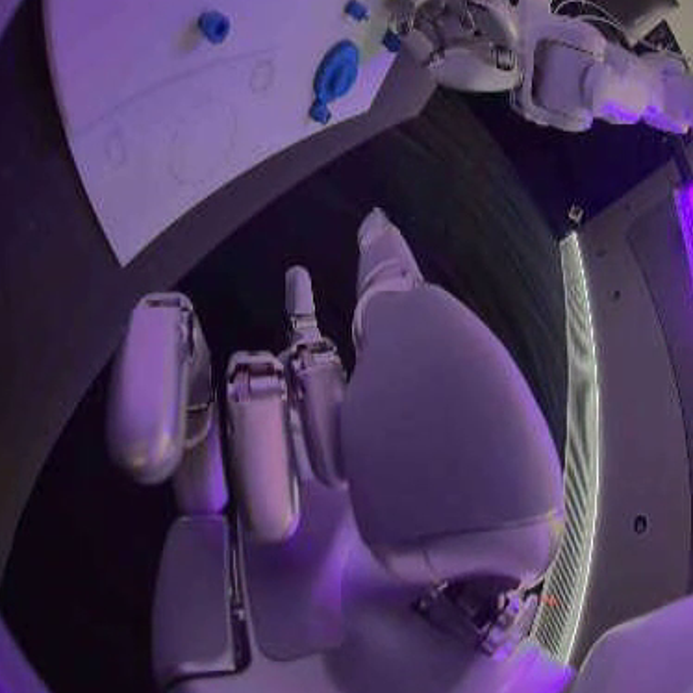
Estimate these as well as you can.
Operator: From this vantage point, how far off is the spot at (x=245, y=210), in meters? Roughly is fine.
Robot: 0.30 m
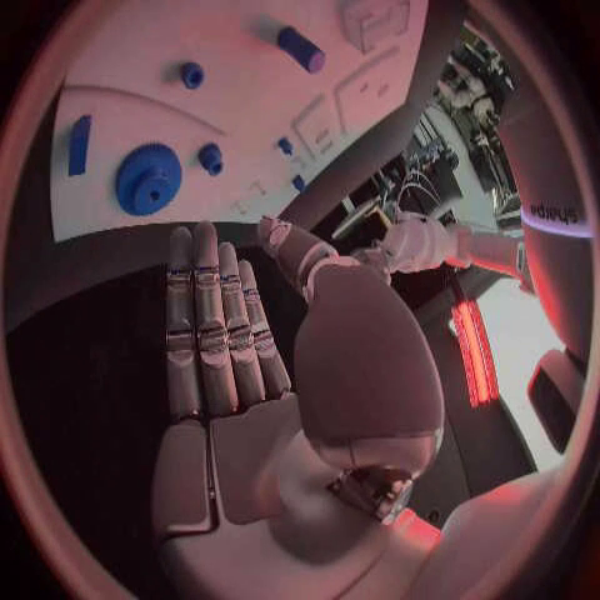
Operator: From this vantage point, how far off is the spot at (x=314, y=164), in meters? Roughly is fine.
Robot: 0.28 m
